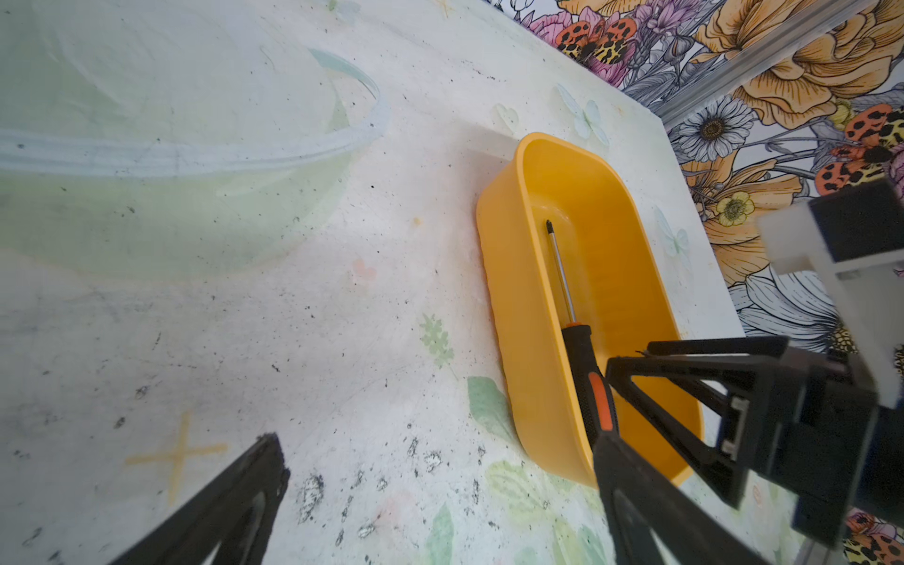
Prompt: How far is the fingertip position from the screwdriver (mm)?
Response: 200

